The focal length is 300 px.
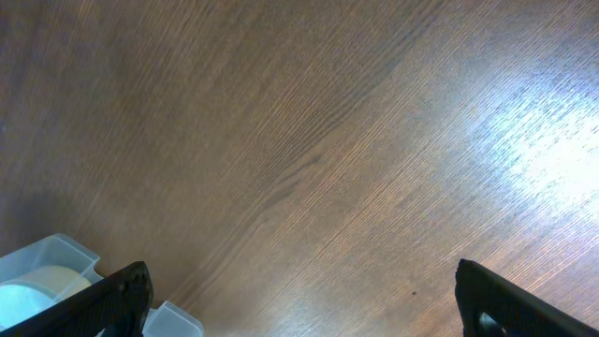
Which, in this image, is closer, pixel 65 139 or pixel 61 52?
pixel 61 52

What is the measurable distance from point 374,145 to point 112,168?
300 millimetres

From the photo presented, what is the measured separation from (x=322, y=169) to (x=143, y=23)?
0.765 ft

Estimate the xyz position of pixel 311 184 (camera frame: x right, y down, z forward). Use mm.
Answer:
(16, 19, 330)

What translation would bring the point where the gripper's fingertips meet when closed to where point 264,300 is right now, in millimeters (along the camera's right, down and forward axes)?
(-41, 134, 290)

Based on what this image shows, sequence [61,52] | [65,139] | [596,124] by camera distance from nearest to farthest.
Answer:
[596,124], [61,52], [65,139]

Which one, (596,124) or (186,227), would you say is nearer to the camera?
(596,124)

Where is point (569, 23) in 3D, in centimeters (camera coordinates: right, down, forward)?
(23.3, -12.2, 25.7)

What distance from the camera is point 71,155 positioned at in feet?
1.17

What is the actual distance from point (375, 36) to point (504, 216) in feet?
0.74

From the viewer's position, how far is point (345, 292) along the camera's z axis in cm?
36.6

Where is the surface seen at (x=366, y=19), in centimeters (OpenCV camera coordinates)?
(6.4, -13.5, 27.6)

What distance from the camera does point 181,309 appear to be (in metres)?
0.41

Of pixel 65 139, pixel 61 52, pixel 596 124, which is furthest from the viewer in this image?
pixel 65 139

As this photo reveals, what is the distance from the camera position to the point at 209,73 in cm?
30.8

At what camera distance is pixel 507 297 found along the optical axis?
71 mm

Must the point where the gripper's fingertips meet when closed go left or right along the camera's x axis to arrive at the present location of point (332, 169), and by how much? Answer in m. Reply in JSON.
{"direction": "right", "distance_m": 0.038}

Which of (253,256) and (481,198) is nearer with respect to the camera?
(481,198)

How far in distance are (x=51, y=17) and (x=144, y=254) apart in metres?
0.28

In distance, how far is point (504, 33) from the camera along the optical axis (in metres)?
0.27

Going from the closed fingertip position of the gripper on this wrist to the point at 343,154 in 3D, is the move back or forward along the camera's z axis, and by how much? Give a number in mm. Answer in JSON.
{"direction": "forward", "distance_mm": 221}

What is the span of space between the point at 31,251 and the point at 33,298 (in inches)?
2.97

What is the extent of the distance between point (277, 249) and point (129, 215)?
0.19m

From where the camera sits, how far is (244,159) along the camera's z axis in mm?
331

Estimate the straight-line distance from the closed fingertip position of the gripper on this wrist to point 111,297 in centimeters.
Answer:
5.1

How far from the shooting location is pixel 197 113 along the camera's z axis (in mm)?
322

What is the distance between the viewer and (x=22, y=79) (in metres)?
0.34
